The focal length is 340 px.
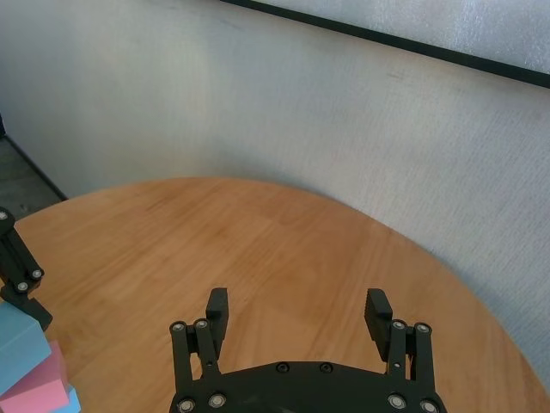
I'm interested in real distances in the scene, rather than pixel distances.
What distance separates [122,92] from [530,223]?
0.941m

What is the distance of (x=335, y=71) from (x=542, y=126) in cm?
26.1

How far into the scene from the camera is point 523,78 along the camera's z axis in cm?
32.8

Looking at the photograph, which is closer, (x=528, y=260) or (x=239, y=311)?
(x=239, y=311)

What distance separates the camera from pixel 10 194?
164.5cm

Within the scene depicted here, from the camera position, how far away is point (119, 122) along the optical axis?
0.986 m

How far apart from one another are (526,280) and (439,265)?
0.098 meters

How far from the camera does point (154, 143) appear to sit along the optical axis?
0.894m

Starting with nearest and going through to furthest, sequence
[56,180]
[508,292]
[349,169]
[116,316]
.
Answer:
[116,316] → [508,292] → [349,169] → [56,180]

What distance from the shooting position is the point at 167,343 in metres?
0.300

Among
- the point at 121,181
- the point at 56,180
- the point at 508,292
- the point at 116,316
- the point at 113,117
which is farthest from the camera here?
the point at 56,180

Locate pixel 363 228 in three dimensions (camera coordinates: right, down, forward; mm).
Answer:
(130, 29, 500)

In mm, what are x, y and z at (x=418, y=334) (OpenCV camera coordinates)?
(57, 50, 134)

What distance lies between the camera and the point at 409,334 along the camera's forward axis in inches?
5.41

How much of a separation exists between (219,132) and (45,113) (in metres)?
1.113

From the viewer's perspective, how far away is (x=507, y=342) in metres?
0.362

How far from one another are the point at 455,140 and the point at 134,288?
1.335 ft

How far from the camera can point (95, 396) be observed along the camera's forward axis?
25.5 centimetres

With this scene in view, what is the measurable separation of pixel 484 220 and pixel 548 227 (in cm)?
6.4

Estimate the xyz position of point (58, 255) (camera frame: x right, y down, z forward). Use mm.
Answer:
(-234, 50, 363)

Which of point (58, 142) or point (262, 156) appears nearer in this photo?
point (262, 156)

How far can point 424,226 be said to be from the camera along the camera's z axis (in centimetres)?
47.7

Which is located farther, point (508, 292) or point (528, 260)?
point (508, 292)
